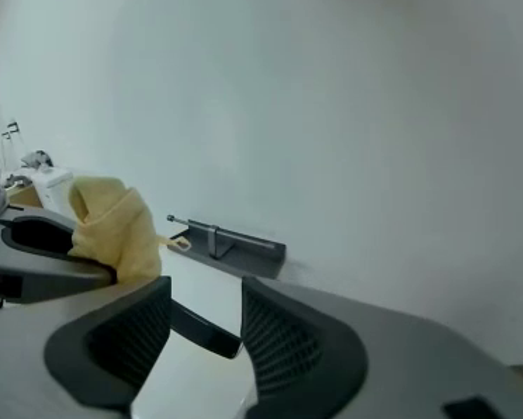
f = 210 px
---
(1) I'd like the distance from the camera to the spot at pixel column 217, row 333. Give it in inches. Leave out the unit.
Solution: 14.2
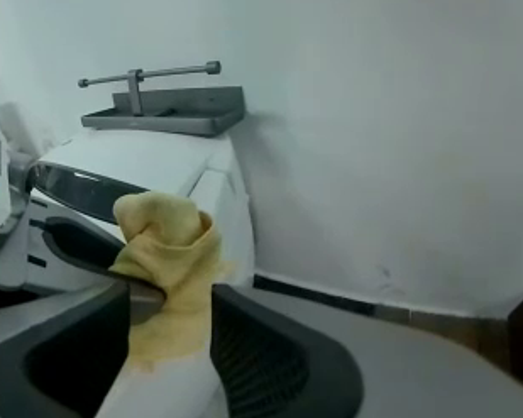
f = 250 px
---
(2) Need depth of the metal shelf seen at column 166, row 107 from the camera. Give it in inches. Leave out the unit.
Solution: 16.3
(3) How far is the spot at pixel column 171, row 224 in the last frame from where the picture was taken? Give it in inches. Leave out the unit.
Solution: 6.3
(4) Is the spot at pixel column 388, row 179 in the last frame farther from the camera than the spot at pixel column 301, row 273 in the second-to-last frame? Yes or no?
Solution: no
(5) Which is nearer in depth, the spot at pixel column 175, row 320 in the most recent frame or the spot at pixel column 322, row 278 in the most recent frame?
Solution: spot at pixel column 175, row 320 in the most recent frame
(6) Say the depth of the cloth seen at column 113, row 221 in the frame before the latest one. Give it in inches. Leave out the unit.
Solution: 4.4
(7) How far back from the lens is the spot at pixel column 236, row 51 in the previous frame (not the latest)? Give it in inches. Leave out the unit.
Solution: 12.8
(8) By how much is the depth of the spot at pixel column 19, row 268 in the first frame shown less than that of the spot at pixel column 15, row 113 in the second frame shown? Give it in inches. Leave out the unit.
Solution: 19.0
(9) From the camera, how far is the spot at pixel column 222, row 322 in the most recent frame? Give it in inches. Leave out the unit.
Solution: 4.2
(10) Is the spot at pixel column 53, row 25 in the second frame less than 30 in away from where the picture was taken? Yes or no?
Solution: yes
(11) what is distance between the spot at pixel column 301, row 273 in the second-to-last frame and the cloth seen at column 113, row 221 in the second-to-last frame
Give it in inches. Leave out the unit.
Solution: 19.3
